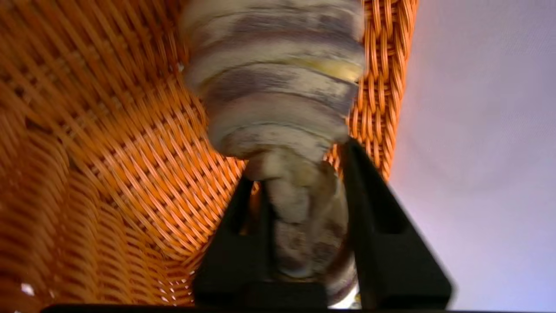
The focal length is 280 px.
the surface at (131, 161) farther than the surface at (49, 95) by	0.036 metres.
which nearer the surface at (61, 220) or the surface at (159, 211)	The surface at (61, 220).
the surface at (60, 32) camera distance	0.101 metres.
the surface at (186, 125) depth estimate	0.156 metres.
